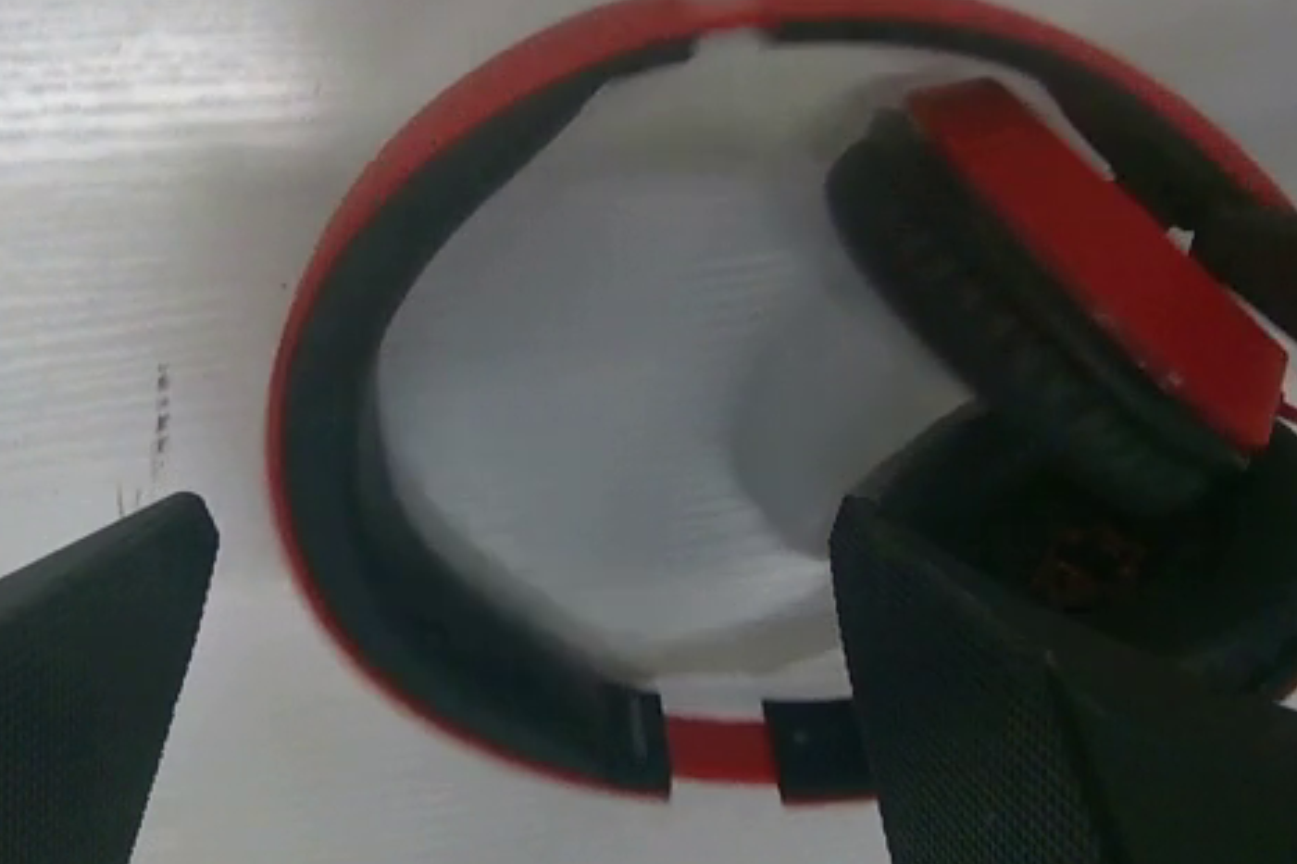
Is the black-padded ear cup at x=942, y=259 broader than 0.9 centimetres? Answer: Yes
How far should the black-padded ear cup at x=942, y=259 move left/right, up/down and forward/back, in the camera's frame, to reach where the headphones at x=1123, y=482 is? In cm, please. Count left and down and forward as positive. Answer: [-3.1, 3.6, 0.3]
